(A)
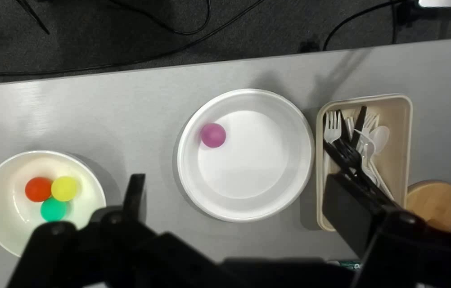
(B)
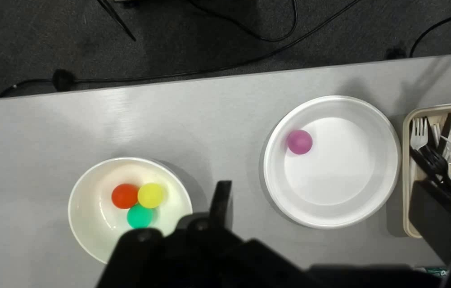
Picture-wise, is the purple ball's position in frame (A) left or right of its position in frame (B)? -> left
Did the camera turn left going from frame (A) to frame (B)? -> yes
